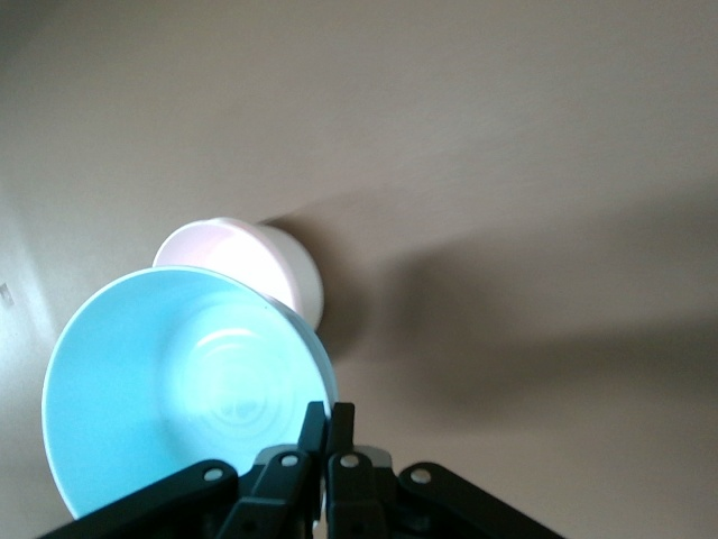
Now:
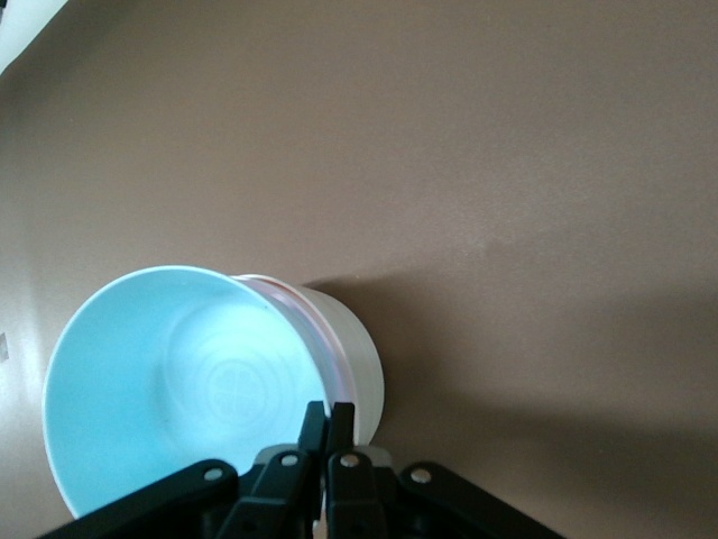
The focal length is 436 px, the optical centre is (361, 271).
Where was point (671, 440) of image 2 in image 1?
[496, 306]
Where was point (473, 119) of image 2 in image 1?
[369, 93]
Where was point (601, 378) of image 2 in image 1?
[457, 272]
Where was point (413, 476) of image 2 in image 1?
on the gripper
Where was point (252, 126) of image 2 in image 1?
[205, 96]
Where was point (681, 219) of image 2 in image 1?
[498, 164]
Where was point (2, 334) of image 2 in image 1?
[3, 284]
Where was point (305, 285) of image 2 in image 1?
[260, 223]
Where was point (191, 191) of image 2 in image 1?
[159, 152]
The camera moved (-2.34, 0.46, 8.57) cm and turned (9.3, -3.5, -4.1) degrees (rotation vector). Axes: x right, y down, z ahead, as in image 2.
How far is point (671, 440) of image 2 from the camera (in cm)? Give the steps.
In image 1: (496, 306)
Lens distortion: small
With the camera's turn undone = (496, 306) rotated by (-9.3, 3.5, 4.1) degrees = (525, 392)
Parallax in x = 525 − 671 = -146 px
Pixels from centre = 525 − 361 = 164 px
Depth = (focal length × move right − pixels from centre × move ahead) ÷ parallax = (436 × (-2.34) − 164 × 8.57) ÷ (-146) = (-1020.24 − 1405.48) ÷ (-146) = -2425.72 ÷ (-146) = 16.6 cm
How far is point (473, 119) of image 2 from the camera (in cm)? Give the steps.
In image 1: (369, 93)
Lens distortion: small
With the camera's turn undone = (369, 93) rotated by (-9.3, 3.5, 4.1) degrees = (404, 172)
Parallax in x = 404 − 473 = -69 px
Pixels from centre = 404 − 361 = 43 px
Depth = (focal length × move right − pixels from centre × move ahead) ÷ parallax = (436 × (-2.34) − 43 × 8.57) ÷ (-69) = (-1020.24 − 368.51) ÷ (-69) = -1388.75 ÷ (-69) = 20.1 cm
